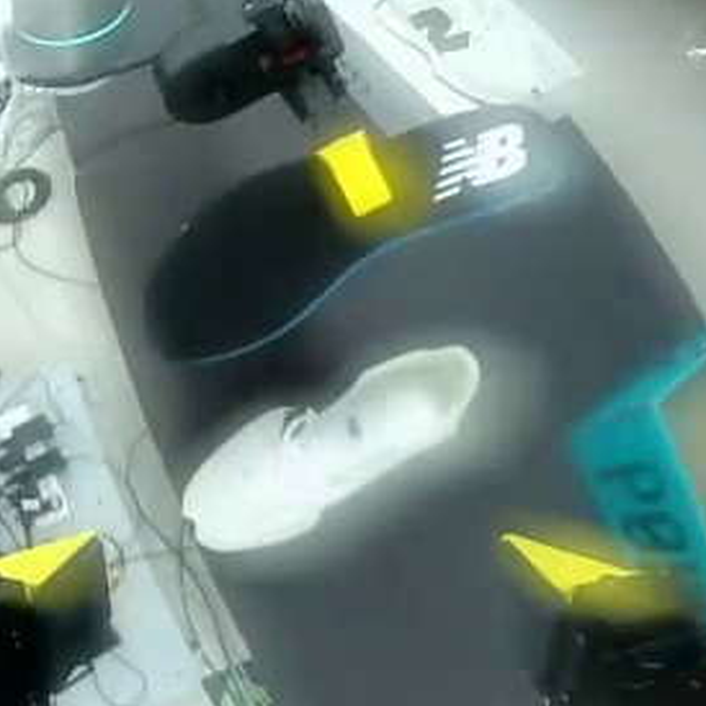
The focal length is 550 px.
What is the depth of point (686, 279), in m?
1.586
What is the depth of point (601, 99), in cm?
182.9
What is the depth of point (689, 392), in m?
0.572
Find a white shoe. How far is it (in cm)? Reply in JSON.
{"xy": [264, 488], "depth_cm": 43.2}
